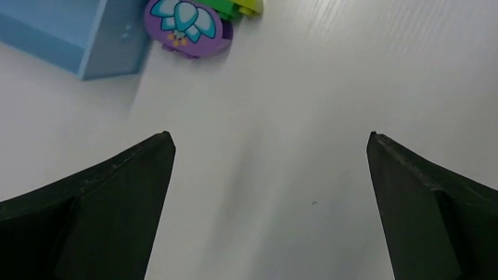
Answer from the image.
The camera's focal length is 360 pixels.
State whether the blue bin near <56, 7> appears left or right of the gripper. left
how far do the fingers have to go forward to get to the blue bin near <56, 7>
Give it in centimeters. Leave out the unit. 18.0
